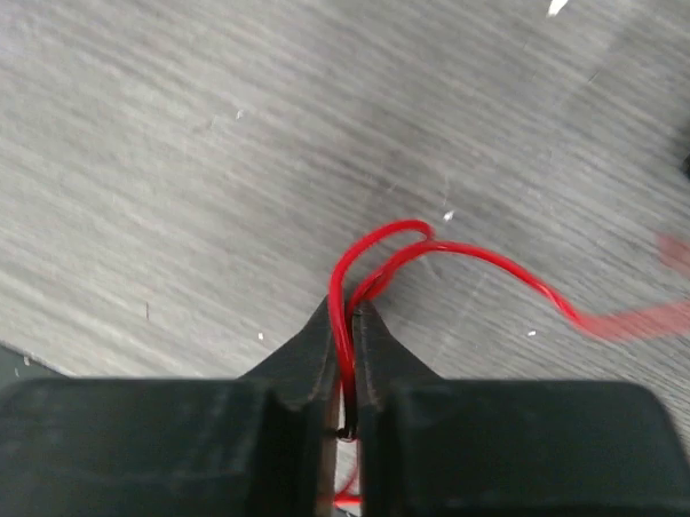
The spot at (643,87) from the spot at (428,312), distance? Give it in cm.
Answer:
approx. 8.8 cm
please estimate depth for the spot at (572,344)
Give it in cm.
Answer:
approx. 14.5 cm
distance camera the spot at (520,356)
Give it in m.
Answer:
approx. 0.149 m
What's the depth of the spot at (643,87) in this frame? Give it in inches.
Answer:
approx. 4.6 in
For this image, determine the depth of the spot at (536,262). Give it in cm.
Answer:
approx. 13.7 cm
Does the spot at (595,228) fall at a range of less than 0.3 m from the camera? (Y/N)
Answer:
Y
